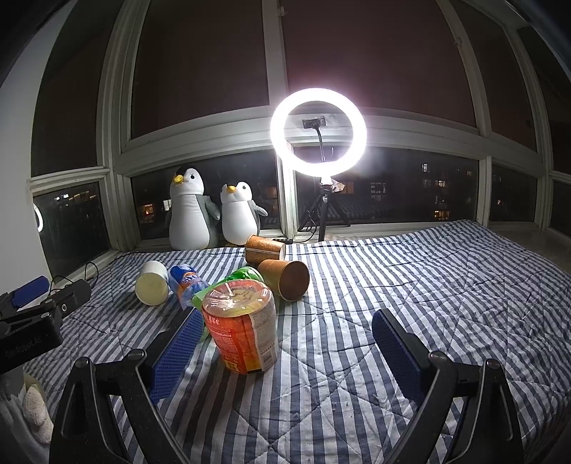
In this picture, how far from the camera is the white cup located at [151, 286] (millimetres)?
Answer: 380 mm.
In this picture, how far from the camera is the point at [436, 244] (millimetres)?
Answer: 538 mm.
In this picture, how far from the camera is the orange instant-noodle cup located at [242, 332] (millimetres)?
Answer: 213 mm.
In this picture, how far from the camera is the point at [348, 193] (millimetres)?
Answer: 760 mm.
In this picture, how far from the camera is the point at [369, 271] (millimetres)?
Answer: 462 mm.
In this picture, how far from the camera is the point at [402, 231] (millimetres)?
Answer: 742 mm.
